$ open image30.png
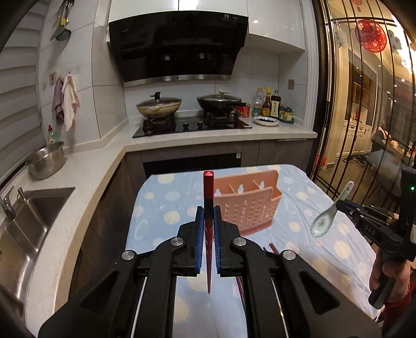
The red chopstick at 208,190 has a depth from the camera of 110 millimeters.
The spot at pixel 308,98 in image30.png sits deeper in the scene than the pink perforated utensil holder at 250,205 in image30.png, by 668 millimeters.
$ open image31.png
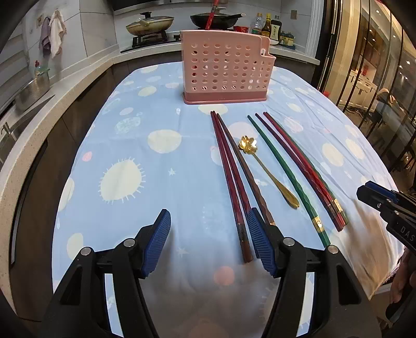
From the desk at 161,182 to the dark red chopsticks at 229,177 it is 80 millimeters.
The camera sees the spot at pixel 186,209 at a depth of 163 millimeters.
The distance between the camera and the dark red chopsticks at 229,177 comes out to 188 millimeters.
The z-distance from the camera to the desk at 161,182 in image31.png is 182 millimeters.
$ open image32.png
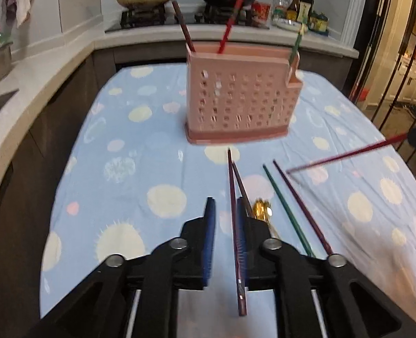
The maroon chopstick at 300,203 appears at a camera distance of 269 millimeters.
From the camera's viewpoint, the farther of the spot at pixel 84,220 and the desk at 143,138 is the desk at 143,138.
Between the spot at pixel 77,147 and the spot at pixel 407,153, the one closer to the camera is the spot at pixel 77,147.
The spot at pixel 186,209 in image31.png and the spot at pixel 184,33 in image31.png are 264 millimeters apart.
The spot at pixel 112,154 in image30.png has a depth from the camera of 684 millimeters.
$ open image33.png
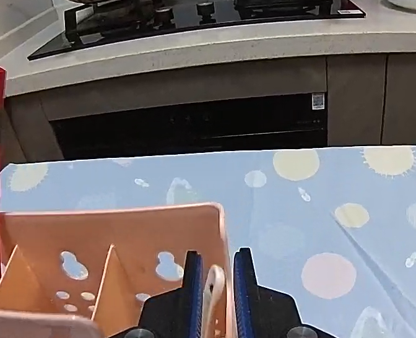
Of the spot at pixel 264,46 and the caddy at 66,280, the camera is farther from the spot at pixel 264,46.
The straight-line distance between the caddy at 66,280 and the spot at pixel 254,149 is 628 millimeters.
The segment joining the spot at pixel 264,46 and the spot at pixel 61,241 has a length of 558 millimeters.
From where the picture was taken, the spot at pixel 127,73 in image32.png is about 497 millimeters away.
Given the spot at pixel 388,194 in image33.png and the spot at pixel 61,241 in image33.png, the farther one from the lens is the spot at pixel 388,194 in image33.png.
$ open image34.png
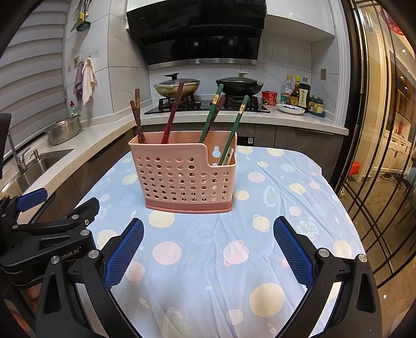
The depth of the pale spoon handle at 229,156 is 305 millimeters.
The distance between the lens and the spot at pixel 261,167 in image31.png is 201 millimeters.
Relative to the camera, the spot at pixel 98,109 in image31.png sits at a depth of 519 millimeters.
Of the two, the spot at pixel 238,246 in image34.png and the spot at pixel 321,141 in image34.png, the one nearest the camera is the spot at pixel 238,246 in image34.png.
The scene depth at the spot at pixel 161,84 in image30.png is 1173 millimeters.
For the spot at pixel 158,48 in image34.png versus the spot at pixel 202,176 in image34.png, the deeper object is the spot at pixel 158,48 in image34.png.
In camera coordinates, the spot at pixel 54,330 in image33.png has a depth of 143 millimeters.
